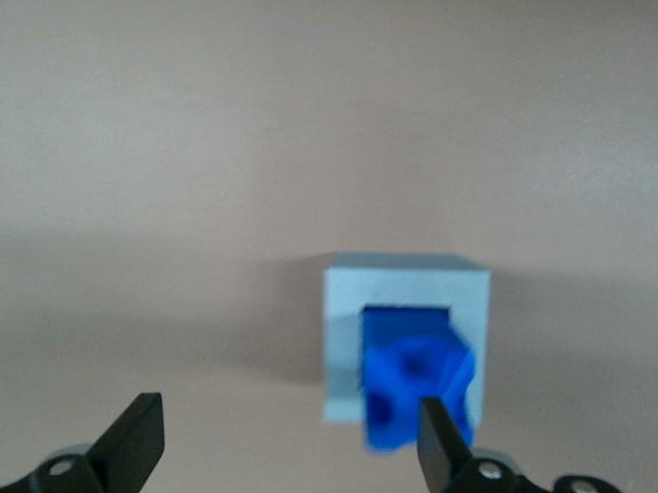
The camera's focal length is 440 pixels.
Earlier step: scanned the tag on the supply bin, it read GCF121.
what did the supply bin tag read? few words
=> It read GCF121.
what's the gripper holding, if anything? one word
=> Nothing
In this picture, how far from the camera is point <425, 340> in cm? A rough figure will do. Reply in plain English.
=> It's about 20 cm away.
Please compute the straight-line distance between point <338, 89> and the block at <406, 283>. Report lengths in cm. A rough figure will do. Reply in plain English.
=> Somewhere around 15 cm.
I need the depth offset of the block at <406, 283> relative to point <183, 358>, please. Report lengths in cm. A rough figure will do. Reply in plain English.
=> Depth difference is -9 cm.
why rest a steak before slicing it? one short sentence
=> Resting helps the meat keep more of its juices when it's cut.
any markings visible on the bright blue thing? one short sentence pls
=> It has blurry, darker round spots on it.
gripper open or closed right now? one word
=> Open
